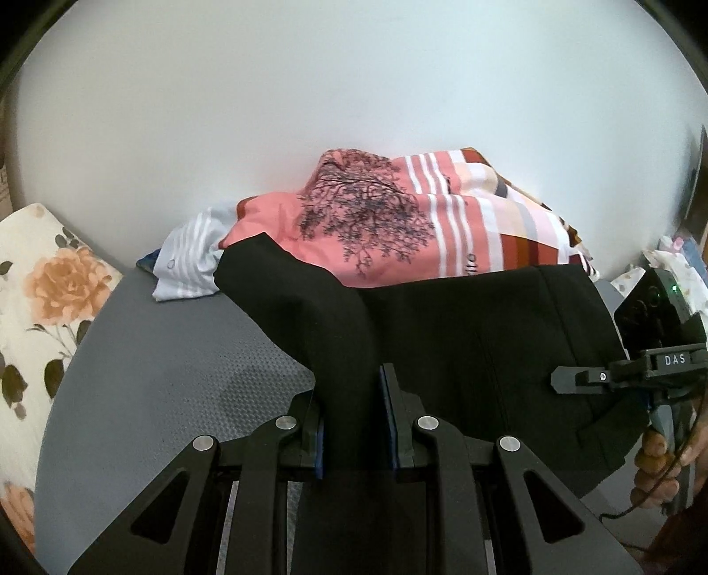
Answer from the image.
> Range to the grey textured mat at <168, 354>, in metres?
About 0.257 m from the camera.
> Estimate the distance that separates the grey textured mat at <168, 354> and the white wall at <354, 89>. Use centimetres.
That's roughly 45.1 cm.
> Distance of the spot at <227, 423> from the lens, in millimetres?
I'd say 214 mm.
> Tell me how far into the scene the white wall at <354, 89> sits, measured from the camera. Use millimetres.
Roughly 329 mm from the viewpoint.
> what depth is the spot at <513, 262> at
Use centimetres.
About 33.8 cm.
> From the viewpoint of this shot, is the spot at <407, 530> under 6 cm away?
no
